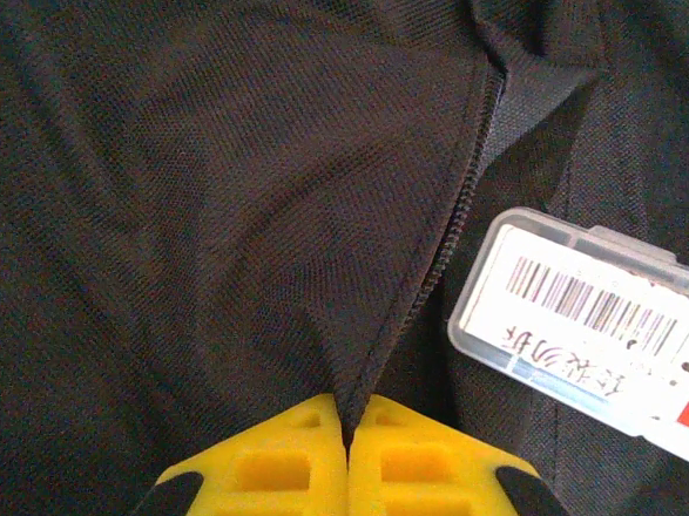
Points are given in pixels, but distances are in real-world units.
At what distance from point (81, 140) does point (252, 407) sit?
75 mm

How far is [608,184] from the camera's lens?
5.43 inches

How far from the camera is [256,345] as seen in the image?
11.1 centimetres

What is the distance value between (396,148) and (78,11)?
3.27 inches

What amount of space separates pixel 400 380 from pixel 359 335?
0.035 meters

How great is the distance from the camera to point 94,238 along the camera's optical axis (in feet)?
0.355

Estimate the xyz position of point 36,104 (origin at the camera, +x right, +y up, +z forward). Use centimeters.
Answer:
(-7.3, 3.6, 10.8)

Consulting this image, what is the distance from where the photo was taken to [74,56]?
10.8cm

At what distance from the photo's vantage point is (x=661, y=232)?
0.142 meters

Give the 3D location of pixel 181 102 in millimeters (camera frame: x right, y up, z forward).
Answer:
(-39, 37, 108)

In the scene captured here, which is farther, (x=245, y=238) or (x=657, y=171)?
(x=657, y=171)

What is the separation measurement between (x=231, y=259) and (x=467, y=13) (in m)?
0.093

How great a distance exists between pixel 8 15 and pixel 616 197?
0.168 meters

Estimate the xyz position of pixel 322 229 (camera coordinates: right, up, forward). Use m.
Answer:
(-0.005, 0.007, 0.106)

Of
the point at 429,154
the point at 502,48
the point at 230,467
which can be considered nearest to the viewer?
the point at 230,467

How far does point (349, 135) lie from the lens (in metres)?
0.105

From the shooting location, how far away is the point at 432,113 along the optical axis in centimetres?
10.5

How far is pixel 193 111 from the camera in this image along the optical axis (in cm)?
10.8

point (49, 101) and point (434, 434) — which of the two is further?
point (49, 101)

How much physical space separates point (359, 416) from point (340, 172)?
5.4cm

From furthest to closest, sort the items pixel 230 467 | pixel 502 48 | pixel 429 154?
pixel 502 48, pixel 429 154, pixel 230 467

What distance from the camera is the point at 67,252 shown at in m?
0.108
